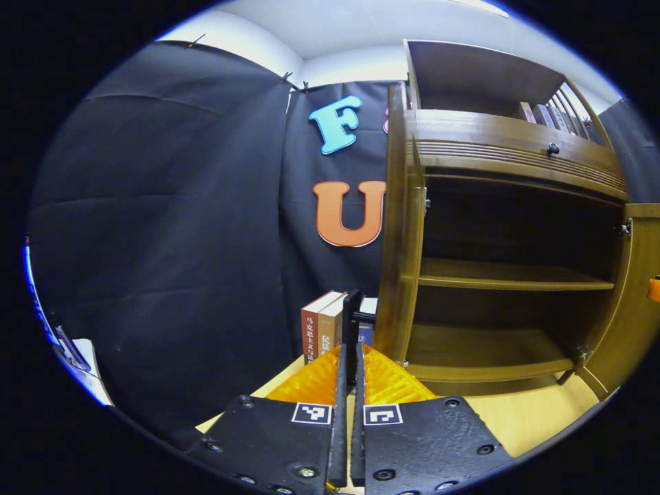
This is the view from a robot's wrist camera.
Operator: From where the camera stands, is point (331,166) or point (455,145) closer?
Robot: Point (455,145).
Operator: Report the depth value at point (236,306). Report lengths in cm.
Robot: About 72.7 cm.
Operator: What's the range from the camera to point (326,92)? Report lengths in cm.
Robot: About 84.7 cm.
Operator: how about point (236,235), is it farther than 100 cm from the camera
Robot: No.
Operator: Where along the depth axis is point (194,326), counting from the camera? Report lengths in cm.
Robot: About 60.1 cm.
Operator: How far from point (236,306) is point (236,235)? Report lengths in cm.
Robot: About 28.9 cm.
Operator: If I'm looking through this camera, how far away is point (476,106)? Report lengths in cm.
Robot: About 54.6 cm.
